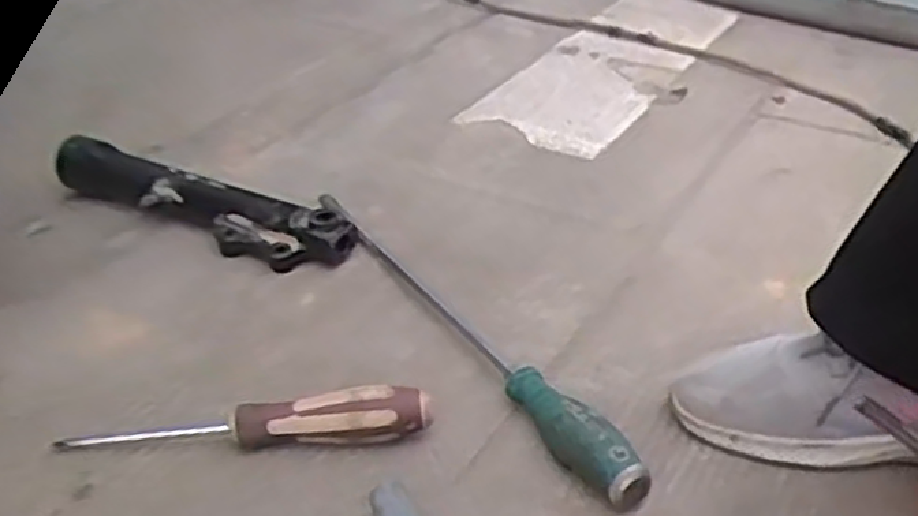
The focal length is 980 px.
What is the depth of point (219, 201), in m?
0.719
